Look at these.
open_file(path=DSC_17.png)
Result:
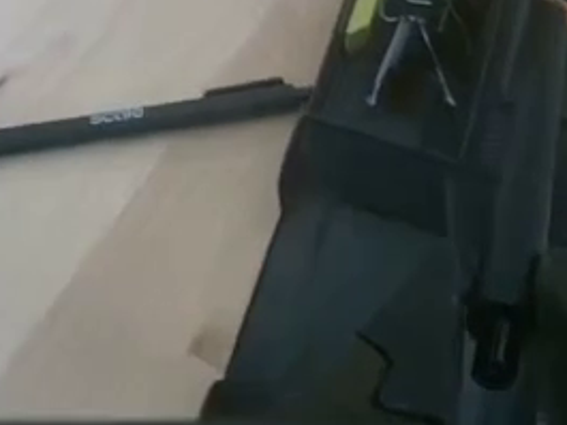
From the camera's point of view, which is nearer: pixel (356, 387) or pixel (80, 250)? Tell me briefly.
Pixel (356, 387), by the look of it.
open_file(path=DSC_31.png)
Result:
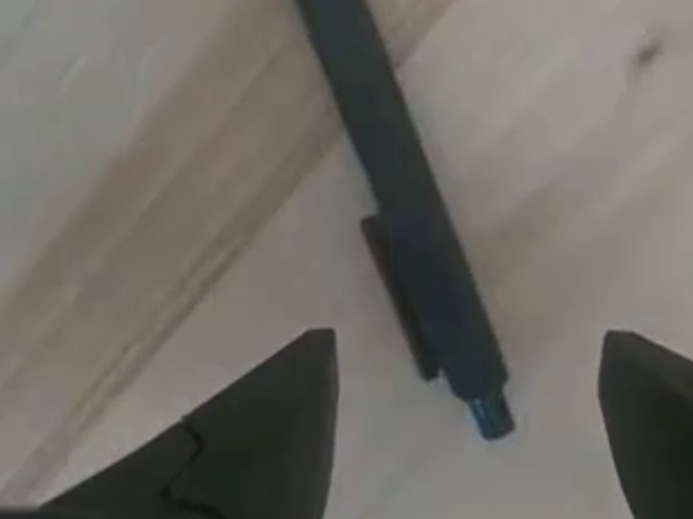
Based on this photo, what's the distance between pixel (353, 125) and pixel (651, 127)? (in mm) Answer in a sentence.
They're about 50 millimetres apart.
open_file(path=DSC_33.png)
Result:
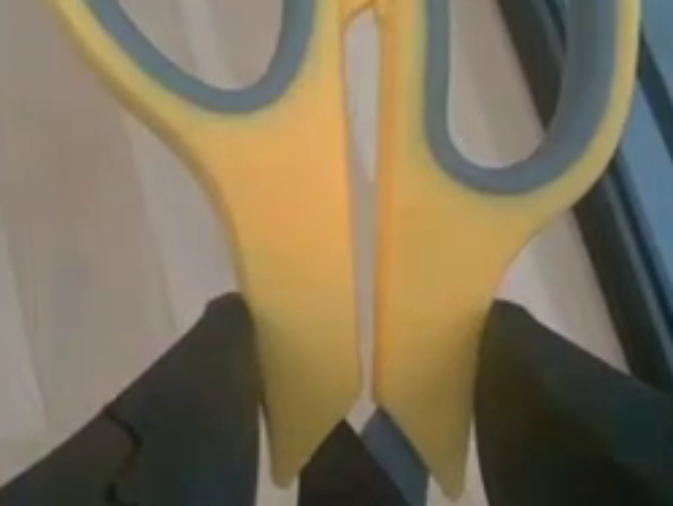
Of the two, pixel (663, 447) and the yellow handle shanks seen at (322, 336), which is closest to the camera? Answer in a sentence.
That would be pixel (663, 447).
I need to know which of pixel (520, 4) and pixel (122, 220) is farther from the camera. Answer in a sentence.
Pixel (520, 4) is the farther one.
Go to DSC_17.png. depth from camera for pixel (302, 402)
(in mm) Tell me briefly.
63 millimetres.
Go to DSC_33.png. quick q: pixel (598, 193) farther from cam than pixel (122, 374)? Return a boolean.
true
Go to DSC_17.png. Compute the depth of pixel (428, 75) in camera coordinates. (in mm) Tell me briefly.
252 millimetres or so.
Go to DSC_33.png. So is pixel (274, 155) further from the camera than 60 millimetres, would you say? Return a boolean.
true
